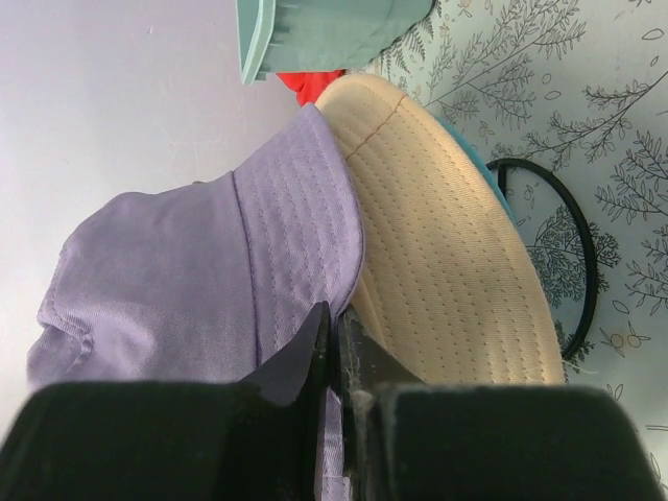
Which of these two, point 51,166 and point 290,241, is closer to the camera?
point 290,241

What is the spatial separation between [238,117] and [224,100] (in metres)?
0.04

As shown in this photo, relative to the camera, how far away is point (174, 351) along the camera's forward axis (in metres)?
0.15

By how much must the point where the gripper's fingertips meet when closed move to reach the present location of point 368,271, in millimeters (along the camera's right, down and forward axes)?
(12, -12, 0)

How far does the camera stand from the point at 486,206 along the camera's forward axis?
141 millimetres

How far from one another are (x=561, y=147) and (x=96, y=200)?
32.25 inches

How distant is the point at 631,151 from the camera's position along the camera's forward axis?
7.41 inches

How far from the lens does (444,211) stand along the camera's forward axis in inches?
5.84

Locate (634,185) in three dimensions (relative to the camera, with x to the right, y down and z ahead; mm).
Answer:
(139, -33, 189)

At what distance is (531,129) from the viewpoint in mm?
246

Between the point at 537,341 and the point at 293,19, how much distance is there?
279 millimetres

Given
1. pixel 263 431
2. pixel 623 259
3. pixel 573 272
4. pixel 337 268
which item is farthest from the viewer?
pixel 573 272

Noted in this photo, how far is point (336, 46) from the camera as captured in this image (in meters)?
0.38

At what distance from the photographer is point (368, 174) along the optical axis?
0.526ft

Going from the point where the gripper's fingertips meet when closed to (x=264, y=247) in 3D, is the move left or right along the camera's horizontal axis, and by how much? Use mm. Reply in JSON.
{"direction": "left", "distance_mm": 28}

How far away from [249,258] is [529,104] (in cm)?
19.7

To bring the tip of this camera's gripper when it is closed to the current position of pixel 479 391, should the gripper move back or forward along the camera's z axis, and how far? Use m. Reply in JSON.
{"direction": "back", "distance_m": 0.116}

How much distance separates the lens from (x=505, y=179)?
0.892 ft

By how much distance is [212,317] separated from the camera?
0.518 feet

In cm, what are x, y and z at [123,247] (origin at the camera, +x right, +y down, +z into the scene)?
(-9.5, -0.3, 18.0)

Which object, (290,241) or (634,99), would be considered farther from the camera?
(634,99)

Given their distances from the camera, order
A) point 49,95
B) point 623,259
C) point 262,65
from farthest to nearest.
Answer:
point 49,95, point 262,65, point 623,259

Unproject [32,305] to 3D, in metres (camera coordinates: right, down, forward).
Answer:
(-0.599, 0.098, 0.794)

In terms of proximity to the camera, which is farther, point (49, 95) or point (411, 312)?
point (49, 95)

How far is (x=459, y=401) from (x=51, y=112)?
0.92m

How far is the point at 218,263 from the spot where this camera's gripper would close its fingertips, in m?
0.05

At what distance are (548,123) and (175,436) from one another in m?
0.26
